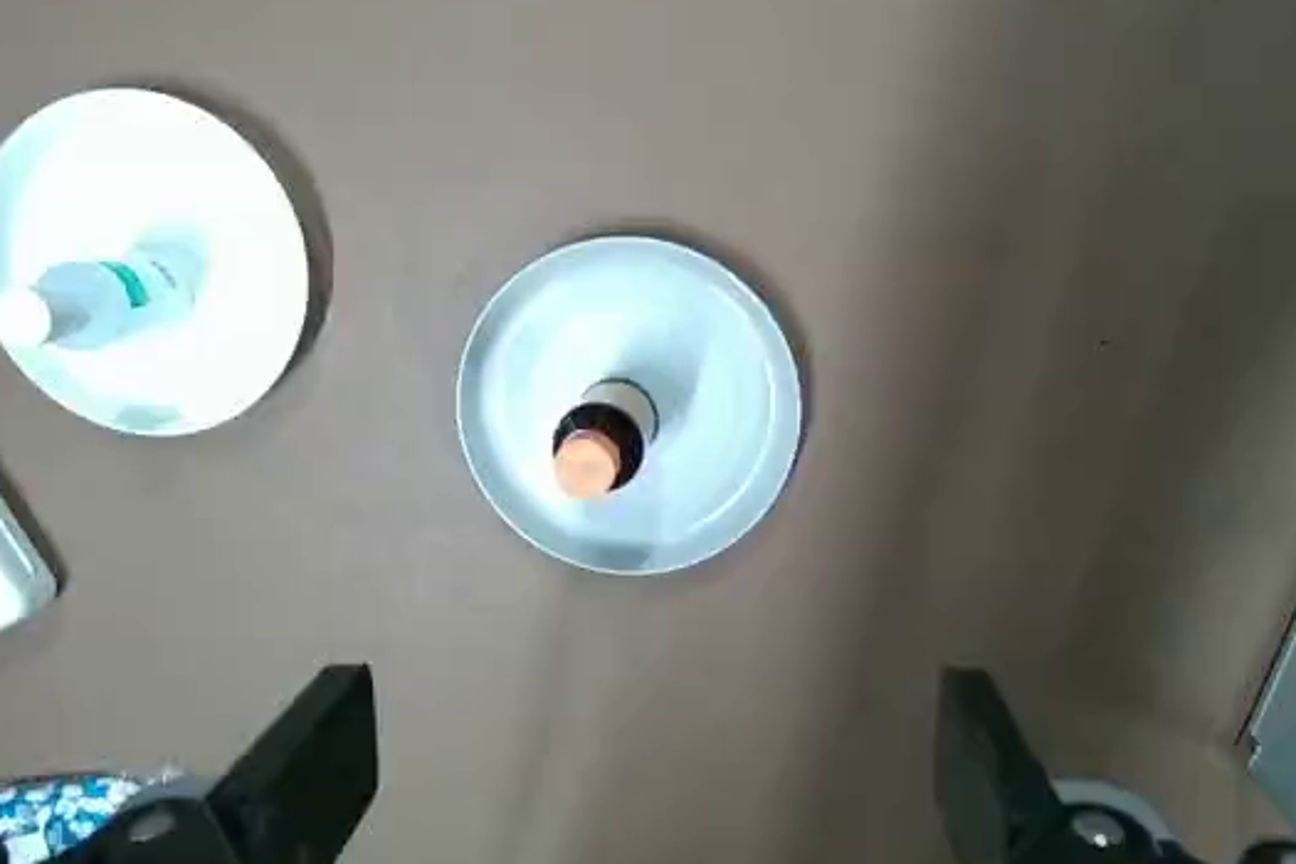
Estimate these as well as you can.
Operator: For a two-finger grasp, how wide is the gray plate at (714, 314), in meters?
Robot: Approximately 0.186 meters.
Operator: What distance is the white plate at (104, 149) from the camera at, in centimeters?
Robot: I'd estimate 50.3 centimeters.
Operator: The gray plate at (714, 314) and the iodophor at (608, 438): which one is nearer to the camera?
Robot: The iodophor, I think.
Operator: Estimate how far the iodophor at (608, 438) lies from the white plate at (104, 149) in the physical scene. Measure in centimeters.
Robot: 31.9 centimeters or so.
